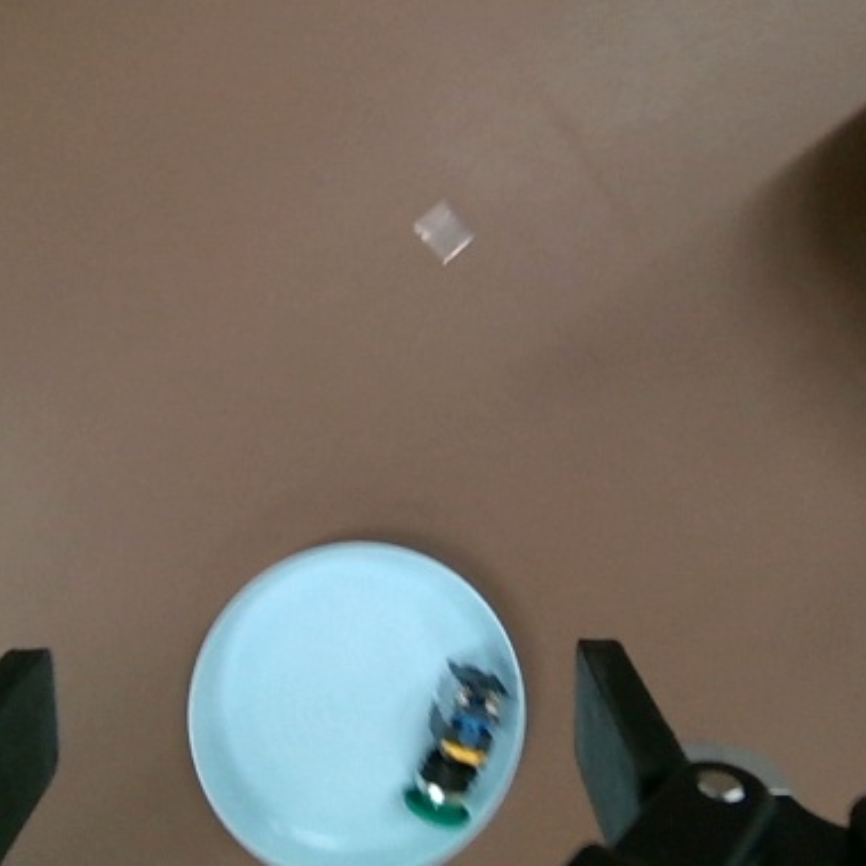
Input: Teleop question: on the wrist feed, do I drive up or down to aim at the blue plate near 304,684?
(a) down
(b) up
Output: a
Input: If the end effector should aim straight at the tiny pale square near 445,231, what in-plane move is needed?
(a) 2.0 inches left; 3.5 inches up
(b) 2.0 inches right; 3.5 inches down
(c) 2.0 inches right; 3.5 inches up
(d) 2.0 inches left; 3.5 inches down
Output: c
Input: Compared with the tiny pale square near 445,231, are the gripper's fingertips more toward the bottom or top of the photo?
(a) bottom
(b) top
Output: a
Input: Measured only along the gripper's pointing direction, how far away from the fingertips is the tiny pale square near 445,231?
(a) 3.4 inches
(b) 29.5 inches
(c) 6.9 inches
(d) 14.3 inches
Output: d
